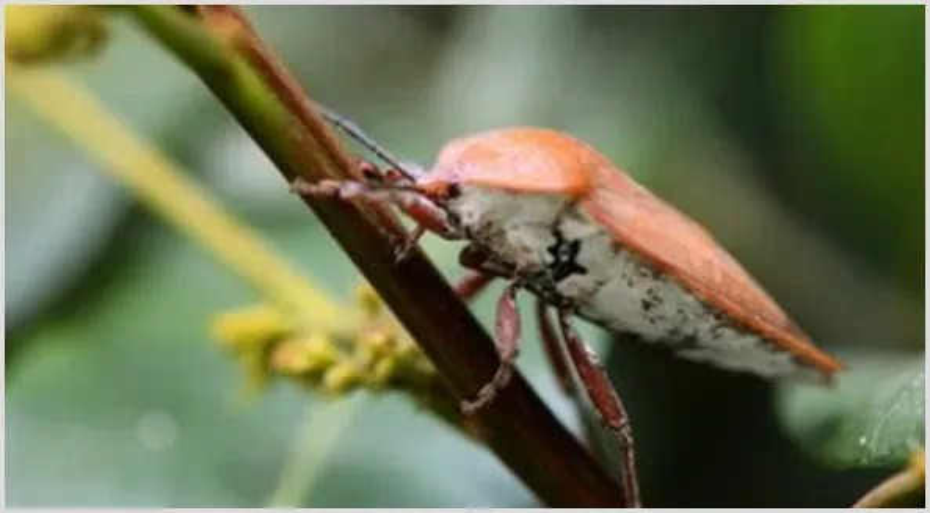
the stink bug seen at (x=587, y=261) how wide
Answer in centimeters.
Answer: Something like 1.4 centimeters.
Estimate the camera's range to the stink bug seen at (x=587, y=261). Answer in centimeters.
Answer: The camera is 13.1 centimeters from the stink bug seen at (x=587, y=261).
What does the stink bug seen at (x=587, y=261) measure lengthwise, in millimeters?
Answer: 29 millimeters or so.
